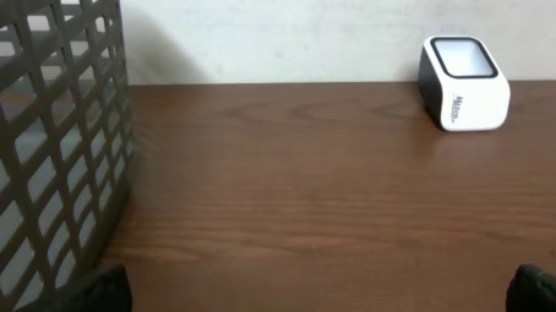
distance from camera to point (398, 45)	0.58m.
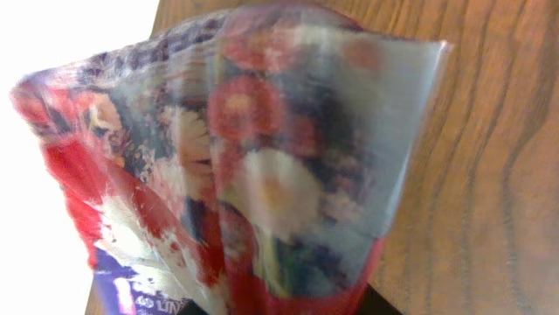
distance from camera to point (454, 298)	0.15m.
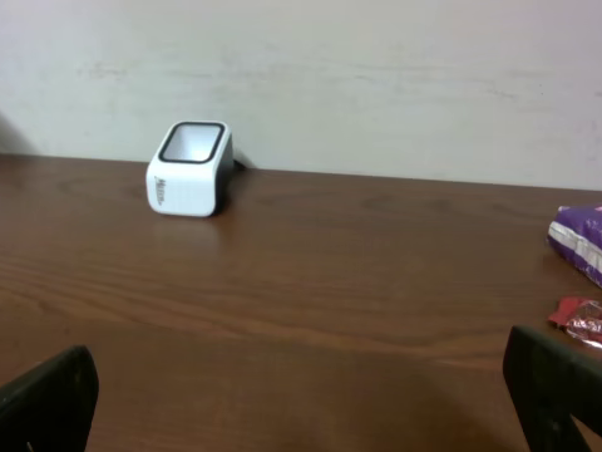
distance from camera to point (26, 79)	0.62m.
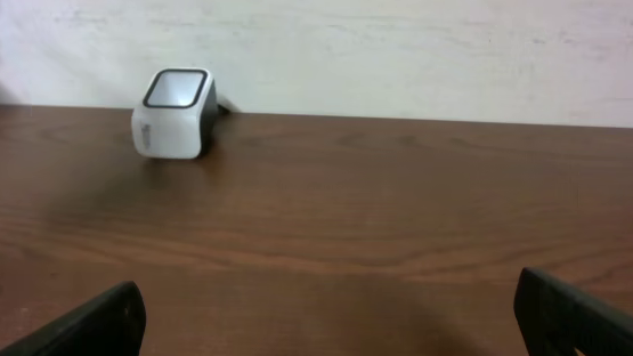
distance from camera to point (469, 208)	0.40m.
